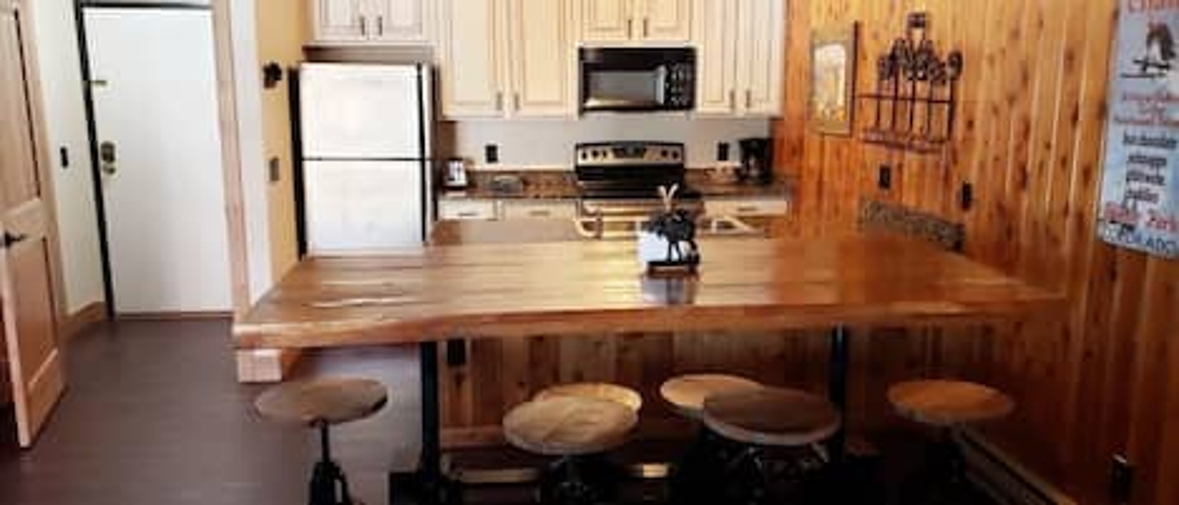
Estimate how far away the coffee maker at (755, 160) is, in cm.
585.9
